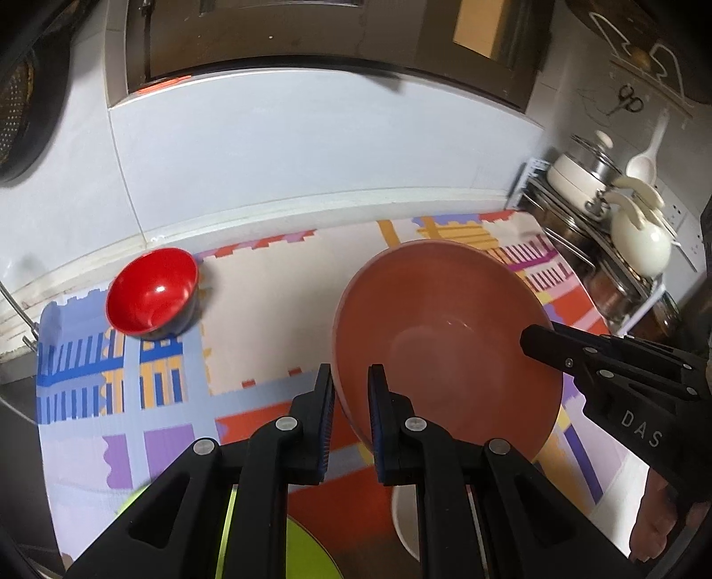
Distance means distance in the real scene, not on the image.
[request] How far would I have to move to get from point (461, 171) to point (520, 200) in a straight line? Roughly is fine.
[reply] 0.20 metres.
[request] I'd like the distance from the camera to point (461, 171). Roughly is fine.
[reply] 0.44 metres.
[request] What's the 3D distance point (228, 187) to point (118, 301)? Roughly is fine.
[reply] 0.20 metres.
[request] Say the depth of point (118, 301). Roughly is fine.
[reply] 0.23 metres.
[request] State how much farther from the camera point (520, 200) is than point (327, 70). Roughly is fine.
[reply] 0.28 metres.
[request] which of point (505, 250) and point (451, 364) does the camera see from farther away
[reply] Point (505, 250).
